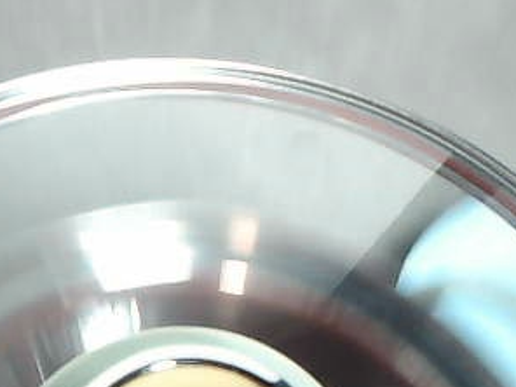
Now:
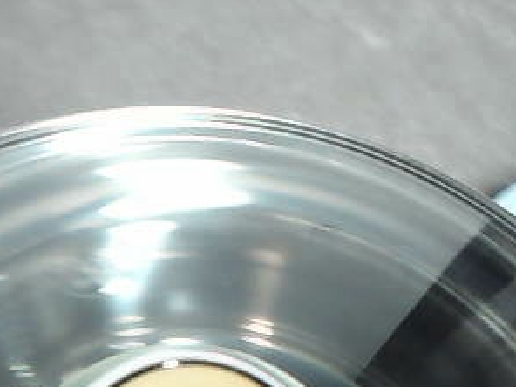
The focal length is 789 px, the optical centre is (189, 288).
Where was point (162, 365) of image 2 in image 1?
moved
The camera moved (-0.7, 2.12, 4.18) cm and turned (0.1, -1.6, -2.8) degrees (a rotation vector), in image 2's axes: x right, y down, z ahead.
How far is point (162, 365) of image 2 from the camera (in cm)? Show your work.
In image 1: it moved, so can't triangulate
Depth by eye ≈ 11.5 cm
